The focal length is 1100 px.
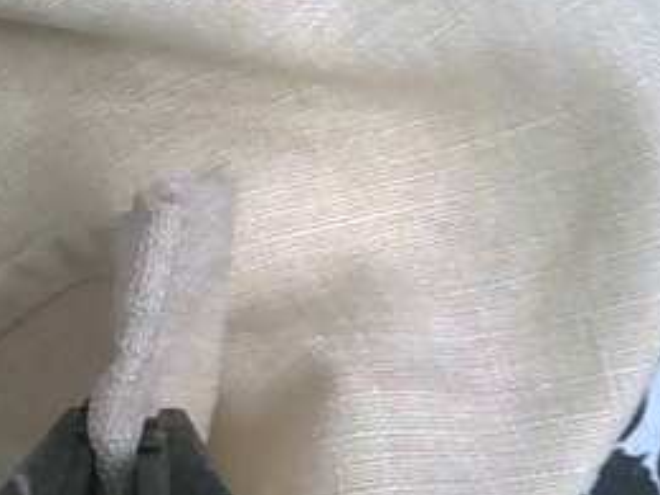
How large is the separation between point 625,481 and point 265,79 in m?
0.128

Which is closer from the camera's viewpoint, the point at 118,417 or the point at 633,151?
the point at 118,417

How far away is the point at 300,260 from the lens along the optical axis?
0.606ft

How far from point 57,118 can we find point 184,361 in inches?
2.17

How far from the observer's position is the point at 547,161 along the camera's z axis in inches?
7.45

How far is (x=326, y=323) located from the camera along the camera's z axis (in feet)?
0.592

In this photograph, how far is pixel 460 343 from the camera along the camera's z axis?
18.6 cm

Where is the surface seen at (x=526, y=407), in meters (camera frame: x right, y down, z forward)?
(0.032, 0.027, 0.187)

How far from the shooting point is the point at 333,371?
0.568 feet

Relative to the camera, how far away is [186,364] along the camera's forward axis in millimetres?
150

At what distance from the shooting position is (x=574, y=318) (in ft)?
0.624

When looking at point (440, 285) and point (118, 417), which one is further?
point (440, 285)

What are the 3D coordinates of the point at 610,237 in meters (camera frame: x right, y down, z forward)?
(0.045, -0.001, 0.190)

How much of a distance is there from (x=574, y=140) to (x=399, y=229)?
3.2 cm

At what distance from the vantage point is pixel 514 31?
0.183 meters

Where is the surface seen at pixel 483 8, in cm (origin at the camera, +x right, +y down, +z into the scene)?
(2.3, -3.8, 18.1)

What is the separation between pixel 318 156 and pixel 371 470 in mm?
53

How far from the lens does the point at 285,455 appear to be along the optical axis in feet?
0.556

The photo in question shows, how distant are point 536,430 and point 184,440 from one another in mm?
79

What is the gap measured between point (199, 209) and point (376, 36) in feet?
0.157
